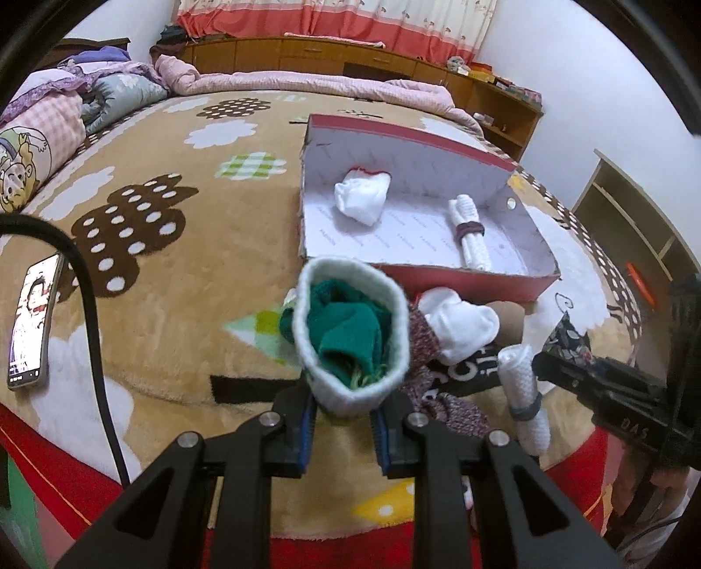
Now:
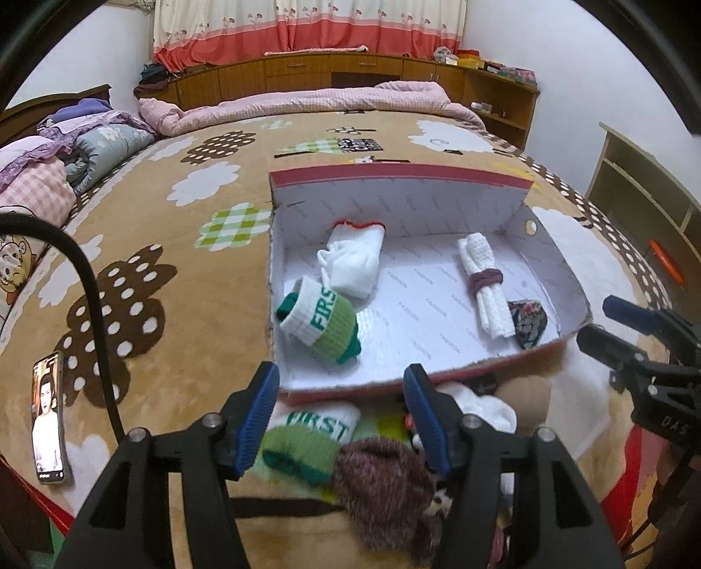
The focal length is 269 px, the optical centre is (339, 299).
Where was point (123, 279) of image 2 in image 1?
[139, 196]
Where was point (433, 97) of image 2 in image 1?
[439, 99]
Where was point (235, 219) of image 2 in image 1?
[253, 162]
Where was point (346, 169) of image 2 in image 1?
[371, 124]
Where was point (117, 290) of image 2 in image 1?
[132, 205]
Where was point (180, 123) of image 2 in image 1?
[196, 84]
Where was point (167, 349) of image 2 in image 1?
[184, 246]
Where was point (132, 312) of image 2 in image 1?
[149, 219]
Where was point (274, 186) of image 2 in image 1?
[311, 125]
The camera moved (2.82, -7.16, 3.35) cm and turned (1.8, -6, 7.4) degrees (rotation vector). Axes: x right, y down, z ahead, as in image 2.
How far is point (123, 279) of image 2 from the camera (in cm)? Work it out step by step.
Match in image 1: (139, 196)
Lens distortion: too large to triangulate
Estimated depth ≈ 27.4 cm
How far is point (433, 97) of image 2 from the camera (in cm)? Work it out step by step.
Match in image 1: (439, 99)
Lens distortion: too large to triangulate
Estimated depth ≈ 81.4 cm
